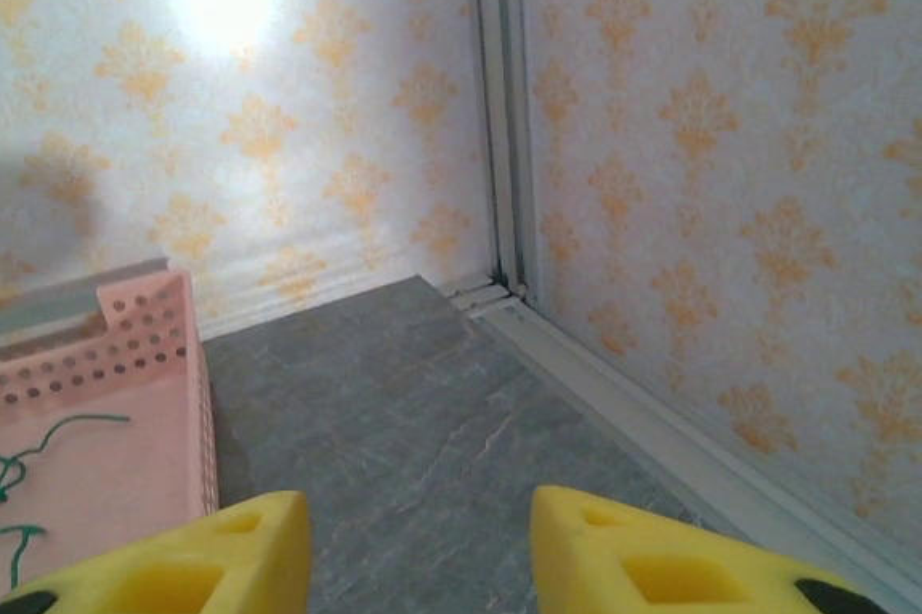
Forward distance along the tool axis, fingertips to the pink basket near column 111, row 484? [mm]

211 millimeters.

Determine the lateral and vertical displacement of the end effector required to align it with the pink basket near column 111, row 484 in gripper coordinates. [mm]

Left: 182 millimeters and down: 199 millimeters.

